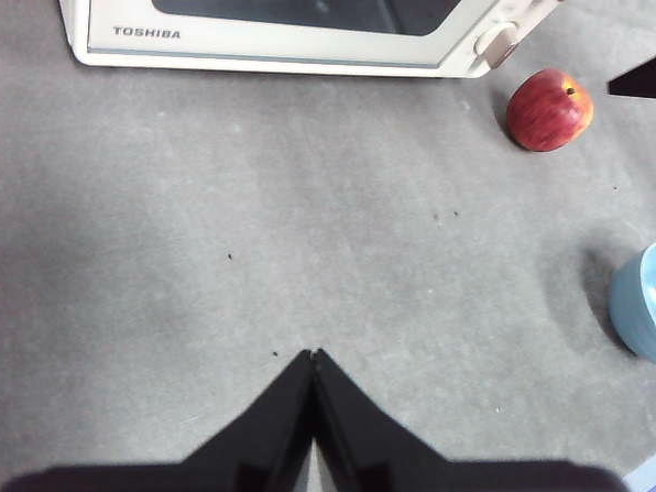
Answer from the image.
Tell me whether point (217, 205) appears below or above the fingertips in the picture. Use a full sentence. Point (217, 205) appears above the fingertips in the picture.
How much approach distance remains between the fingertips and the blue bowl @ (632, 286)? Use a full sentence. Counting only the direction the gripper points, the blue bowl is ahead of the jaw tips by 31 cm.
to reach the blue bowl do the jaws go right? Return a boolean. true
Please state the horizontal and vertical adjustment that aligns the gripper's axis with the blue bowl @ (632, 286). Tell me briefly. Move the gripper 28 cm right and 10 cm down.
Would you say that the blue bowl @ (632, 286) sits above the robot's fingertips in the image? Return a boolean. True.
